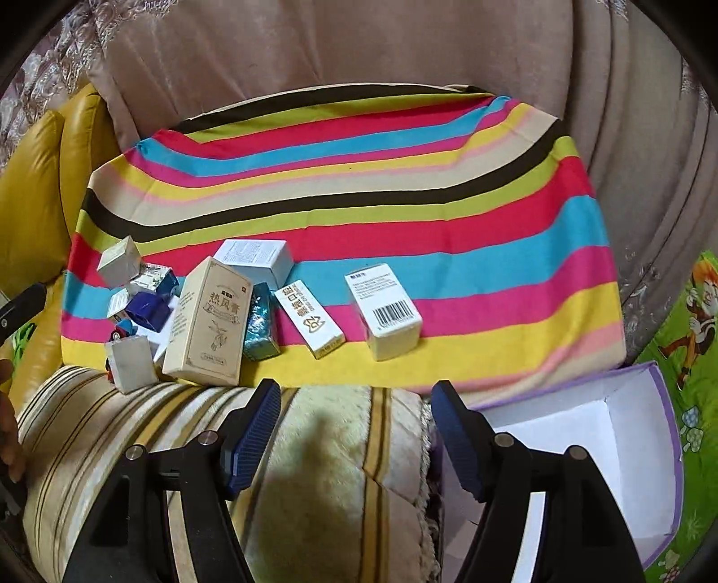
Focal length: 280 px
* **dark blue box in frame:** Y
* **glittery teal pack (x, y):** (260, 328)
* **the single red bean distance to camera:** Not in the image
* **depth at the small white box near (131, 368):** 180 millimeters
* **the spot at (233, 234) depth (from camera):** 358 millimeters
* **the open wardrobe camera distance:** Can't see any open wardrobe
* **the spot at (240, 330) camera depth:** 215 millimeters
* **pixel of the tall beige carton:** (210, 323)
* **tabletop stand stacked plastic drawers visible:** N
